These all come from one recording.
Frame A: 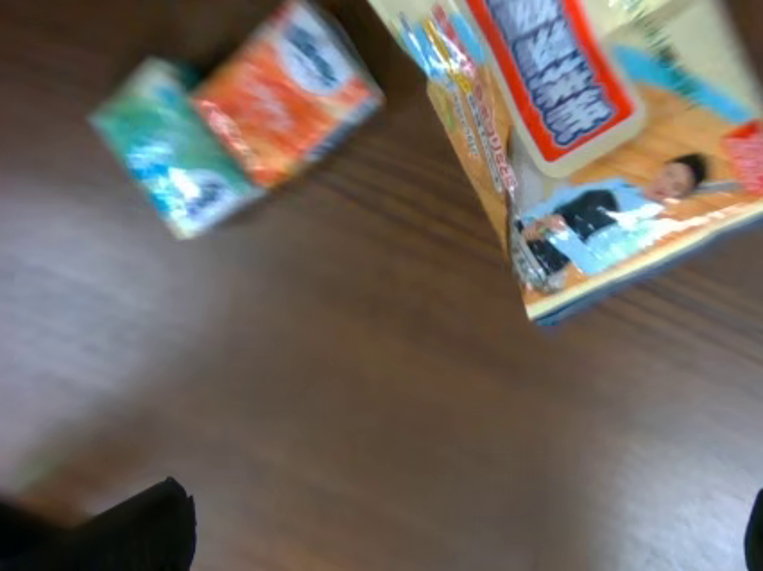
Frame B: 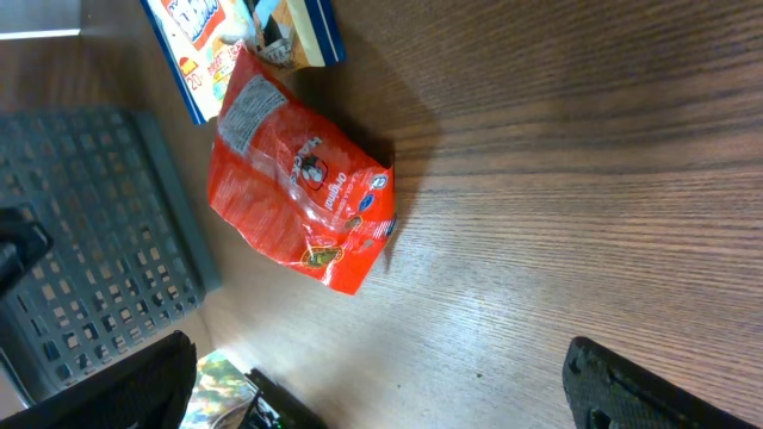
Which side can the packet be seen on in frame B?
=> left
